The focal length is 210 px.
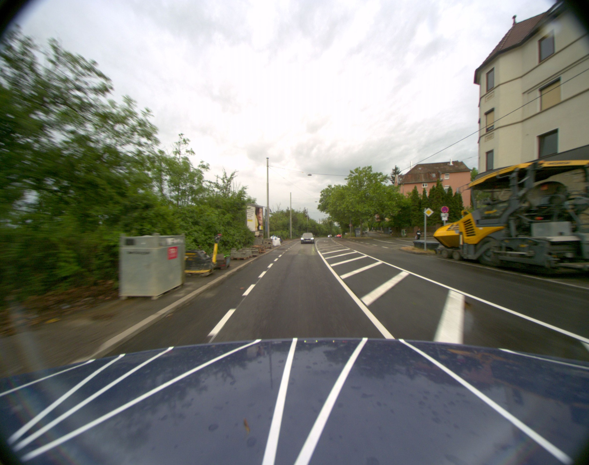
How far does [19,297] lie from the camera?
3.61m

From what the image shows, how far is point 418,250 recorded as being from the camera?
48.2 feet

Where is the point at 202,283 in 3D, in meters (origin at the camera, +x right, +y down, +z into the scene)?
(-2.94, 1.54, 6.55)

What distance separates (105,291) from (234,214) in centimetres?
1036

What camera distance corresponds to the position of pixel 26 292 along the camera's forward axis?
3660 mm

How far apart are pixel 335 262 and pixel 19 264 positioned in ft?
32.1

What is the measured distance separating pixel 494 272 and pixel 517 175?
3.57m

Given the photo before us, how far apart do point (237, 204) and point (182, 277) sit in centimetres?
946

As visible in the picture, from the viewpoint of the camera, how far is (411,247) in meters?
17.0

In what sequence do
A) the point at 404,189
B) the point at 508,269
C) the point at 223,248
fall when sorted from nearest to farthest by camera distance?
the point at 508,269
the point at 223,248
the point at 404,189

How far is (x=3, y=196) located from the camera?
416 cm

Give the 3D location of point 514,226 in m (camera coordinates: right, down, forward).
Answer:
(7.94, -0.31, 7.51)

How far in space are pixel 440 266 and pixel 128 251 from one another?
1109cm

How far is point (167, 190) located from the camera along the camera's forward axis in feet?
41.5

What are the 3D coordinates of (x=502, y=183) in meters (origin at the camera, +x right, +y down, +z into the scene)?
(9.15, -2.26, 9.15)

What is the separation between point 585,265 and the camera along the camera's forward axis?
650cm

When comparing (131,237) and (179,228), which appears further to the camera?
(179,228)

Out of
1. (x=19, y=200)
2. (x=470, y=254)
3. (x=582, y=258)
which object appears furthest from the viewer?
(x=470, y=254)

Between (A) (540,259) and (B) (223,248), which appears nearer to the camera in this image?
(A) (540,259)

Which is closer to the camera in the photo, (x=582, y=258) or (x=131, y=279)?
(x=131, y=279)

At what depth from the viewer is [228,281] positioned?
7296 millimetres

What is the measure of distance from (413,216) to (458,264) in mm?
27188

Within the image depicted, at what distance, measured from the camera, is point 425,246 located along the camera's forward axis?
14757 millimetres
